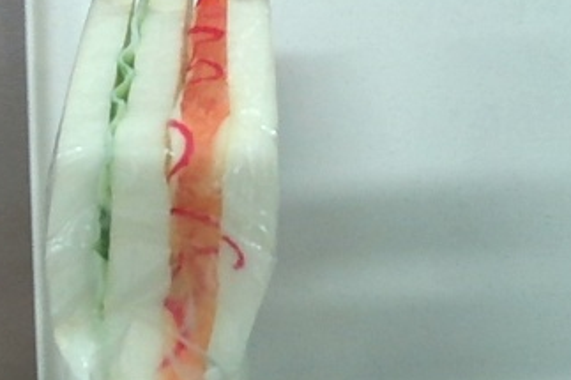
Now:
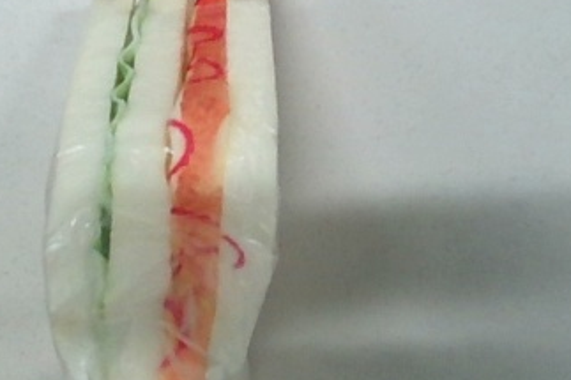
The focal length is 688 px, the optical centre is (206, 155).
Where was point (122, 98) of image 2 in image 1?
moved
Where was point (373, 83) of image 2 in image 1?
[367, 120]
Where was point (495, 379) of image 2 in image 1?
[443, 325]
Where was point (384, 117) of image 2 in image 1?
[373, 144]
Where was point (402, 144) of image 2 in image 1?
[385, 162]
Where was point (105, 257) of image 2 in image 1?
moved
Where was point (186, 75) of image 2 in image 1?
moved
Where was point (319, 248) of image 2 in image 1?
[325, 234]
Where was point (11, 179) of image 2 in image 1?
hidden
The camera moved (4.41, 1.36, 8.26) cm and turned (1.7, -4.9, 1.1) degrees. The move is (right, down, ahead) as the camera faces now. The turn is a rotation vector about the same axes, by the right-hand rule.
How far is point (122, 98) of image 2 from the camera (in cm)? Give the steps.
Same point in image 1: it moved, so can't triangulate
Estimated depth ≈ 14.5 cm
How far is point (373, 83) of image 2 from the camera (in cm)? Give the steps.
Same point in image 1: (367, 120)
Lens distortion: small
Without the rotation = (367, 120) rotated by (-1.7, 4.9, -1.1) degrees = (430, 136)
Shift in x = 430 - 373 = 57 px
Pixels from centre = 430 - 206 = 224 px
Depth = (focal length * move right - pixels from centre * move ahead) / shift = (688 * 4.41 - 224 * 8.26) / 57 = (3034.08 - 1850.24) / 57 = 1183.84 / 57 = 20.8 cm
